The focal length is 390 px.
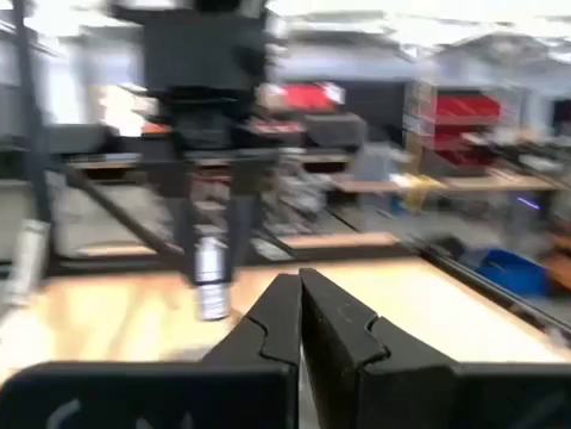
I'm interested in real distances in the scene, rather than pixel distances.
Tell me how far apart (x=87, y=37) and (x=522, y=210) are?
4532 millimetres

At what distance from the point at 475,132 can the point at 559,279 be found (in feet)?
7.068

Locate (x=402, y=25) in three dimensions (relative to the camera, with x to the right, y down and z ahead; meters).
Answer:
(1.364, -2.209, 4.591)

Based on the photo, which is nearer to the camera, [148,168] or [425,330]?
[148,168]

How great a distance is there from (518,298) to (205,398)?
26.23 inches

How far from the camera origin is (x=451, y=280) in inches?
27.44

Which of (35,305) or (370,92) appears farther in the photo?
(370,92)

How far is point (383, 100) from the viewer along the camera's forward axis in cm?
476.8

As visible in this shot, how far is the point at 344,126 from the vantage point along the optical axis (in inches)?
9.16

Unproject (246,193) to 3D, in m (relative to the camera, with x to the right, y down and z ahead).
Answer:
(-0.022, -0.012, 0.217)

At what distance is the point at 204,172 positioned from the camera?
21.4 centimetres

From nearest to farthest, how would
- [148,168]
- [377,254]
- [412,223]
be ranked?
[148,168] → [377,254] → [412,223]

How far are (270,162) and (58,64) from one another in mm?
4856

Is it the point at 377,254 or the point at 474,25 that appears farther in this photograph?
the point at 474,25

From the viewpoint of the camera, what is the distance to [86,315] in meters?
0.542

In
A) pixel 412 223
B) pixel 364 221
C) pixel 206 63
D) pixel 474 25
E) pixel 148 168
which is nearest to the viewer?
pixel 206 63

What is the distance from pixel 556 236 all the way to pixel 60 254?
9.778ft

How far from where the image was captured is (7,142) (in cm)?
390.1

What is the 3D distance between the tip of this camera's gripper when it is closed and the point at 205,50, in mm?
126

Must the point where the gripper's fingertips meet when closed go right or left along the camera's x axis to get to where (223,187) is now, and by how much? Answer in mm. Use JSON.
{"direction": "left", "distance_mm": 39}

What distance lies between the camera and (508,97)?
15.218 feet

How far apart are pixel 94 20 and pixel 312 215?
3.529m

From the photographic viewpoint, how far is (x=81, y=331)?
0.494 meters

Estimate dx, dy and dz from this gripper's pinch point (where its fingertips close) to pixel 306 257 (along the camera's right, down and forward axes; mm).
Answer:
(36, 66, 649)

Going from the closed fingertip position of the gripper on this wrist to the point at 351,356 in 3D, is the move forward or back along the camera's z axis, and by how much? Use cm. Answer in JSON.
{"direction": "back", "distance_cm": 4.6}

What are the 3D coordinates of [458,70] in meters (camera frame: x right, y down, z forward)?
(2.060, -1.713, 4.724)

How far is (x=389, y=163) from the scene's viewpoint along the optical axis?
239.4cm
